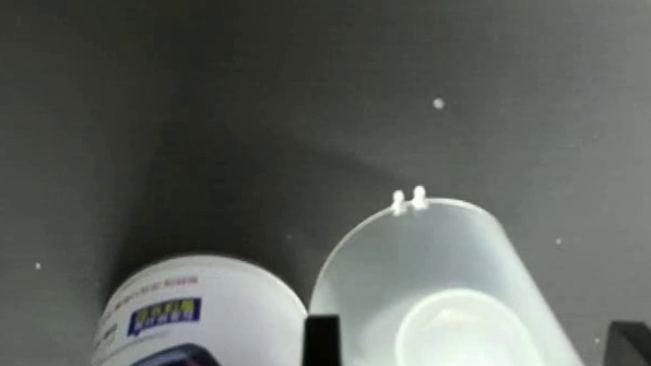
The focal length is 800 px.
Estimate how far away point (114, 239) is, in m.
0.21
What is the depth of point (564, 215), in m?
0.22
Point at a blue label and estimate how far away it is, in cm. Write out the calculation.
Pixel: (176, 311)
Opposite edges: (128, 323), (200, 306)
Span in pixels = √((200 − 128)² + (323 − 306)²) = 74 px
Real span ≈ 1.8 cm
Distance from the camera = focal length × real span / span in pixels = 800 × 1.8 / 74 = 19.5 cm
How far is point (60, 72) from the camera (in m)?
0.18
